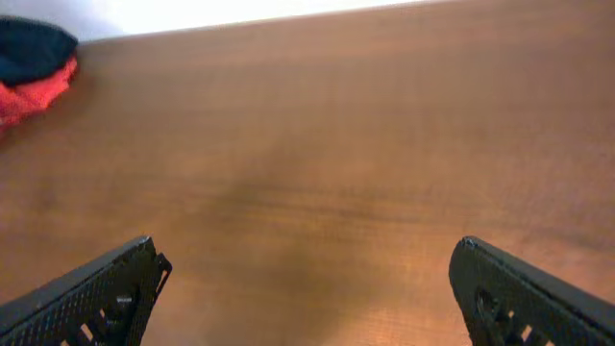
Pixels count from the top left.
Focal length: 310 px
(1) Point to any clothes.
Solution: (35, 47)
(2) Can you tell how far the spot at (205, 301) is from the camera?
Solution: 254 mm
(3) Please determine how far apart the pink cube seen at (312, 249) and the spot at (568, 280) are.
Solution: not found
